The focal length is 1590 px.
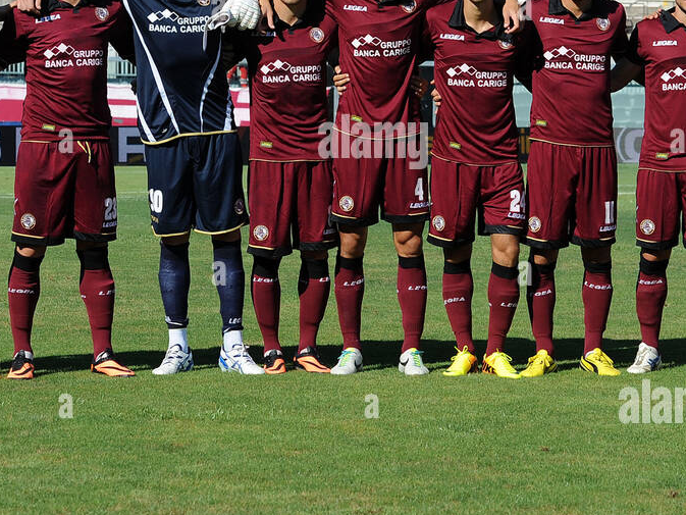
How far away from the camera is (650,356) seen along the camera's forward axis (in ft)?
30.1

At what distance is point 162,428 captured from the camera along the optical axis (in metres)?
7.39

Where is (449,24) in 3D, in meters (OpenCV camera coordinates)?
(0.60, -1.32, 8.95)

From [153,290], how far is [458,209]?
14.1ft

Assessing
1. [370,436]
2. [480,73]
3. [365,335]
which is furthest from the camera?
[365,335]

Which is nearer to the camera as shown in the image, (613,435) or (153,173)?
(613,435)

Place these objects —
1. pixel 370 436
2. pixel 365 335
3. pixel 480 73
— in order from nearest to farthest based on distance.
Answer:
pixel 370 436 → pixel 480 73 → pixel 365 335

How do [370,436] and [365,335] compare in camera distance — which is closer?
[370,436]

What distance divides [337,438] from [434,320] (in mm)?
4300

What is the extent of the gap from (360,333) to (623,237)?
25.0 ft

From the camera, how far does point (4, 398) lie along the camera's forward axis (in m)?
8.13

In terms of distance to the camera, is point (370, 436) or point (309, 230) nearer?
point (370, 436)

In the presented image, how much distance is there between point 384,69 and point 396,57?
9cm

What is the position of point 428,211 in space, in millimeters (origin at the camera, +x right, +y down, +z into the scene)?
(493, -264, 9146)

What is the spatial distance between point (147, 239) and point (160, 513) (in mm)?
10839

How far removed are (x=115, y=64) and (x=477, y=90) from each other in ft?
68.3

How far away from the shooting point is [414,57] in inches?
357

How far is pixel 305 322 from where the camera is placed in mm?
9335

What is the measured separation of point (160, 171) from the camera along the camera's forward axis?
354 inches

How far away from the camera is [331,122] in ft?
30.5

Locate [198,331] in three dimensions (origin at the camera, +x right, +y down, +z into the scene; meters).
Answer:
(-0.97, 0.50, 10.71)

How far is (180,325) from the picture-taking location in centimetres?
915

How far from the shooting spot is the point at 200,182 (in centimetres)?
896
